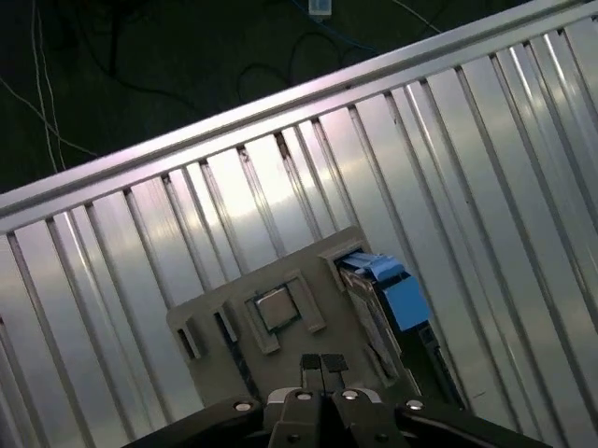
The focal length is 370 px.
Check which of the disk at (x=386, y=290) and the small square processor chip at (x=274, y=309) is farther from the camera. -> The small square processor chip
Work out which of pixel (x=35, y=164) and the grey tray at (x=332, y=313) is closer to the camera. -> The grey tray at (x=332, y=313)
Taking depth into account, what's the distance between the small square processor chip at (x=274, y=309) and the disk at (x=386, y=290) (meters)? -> 0.161 metres
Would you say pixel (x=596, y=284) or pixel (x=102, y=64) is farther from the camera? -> Pixel (x=102, y=64)
